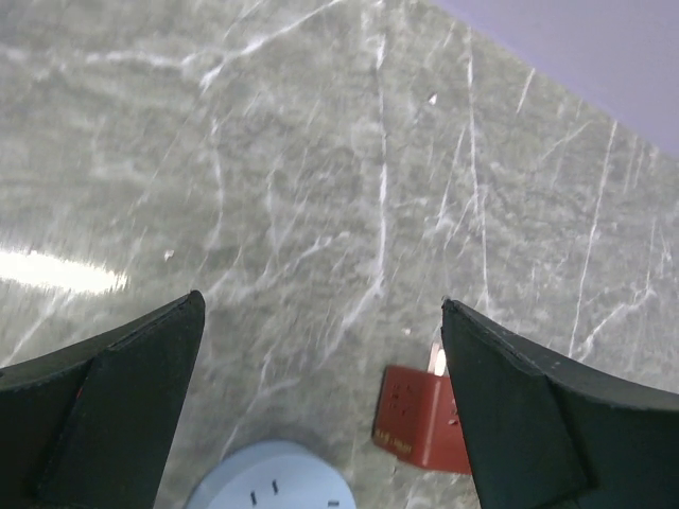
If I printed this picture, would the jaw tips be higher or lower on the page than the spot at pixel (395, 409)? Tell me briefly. In the picture, the jaw tips appear higher than the spot at pixel (395, 409).
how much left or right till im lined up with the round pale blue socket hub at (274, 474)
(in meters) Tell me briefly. Roughly 0.029 meters left.
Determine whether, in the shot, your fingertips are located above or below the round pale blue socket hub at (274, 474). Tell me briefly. The fingertips appear above the round pale blue socket hub at (274, 474) in the shot.
